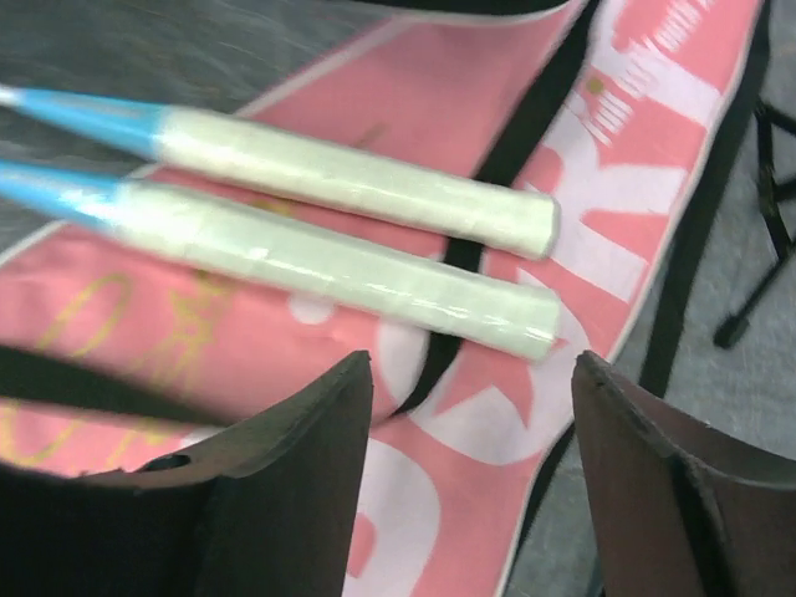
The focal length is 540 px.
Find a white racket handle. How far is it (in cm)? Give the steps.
Location: (249, 154)
Edges: (158, 131), (556, 231)
Size in pixels = √((556 − 158)² + (231 − 131)²) = 410 px
Actual size ≈ 16.4 cm
Distance = focal length × actual size / size in pixels = 540 × 16.4 / 410 = 21.6 cm
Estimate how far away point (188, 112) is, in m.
0.200
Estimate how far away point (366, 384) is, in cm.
14.1
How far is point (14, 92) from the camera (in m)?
0.211
